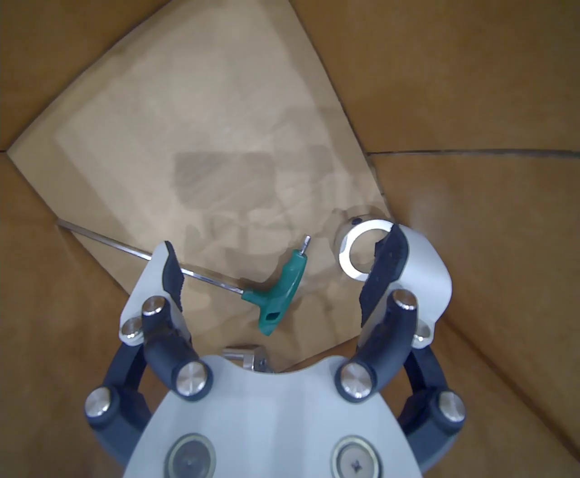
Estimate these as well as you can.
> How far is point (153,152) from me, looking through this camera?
0.145 m
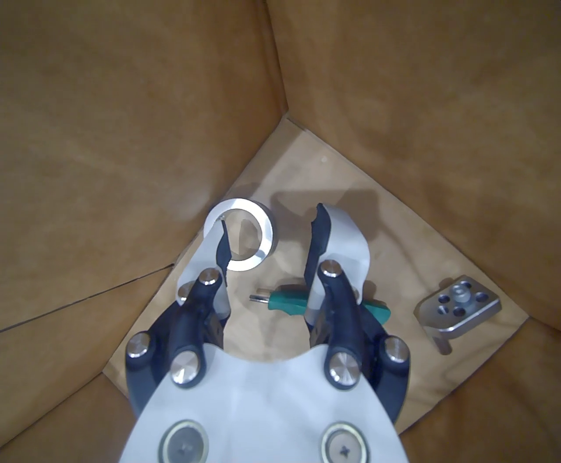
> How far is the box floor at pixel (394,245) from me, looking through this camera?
0.141 m
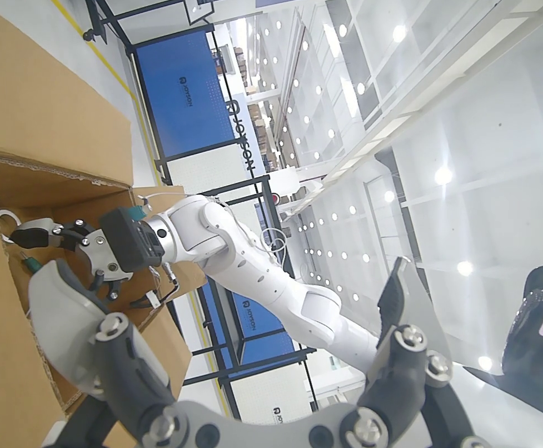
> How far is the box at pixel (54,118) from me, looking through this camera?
0.267 m
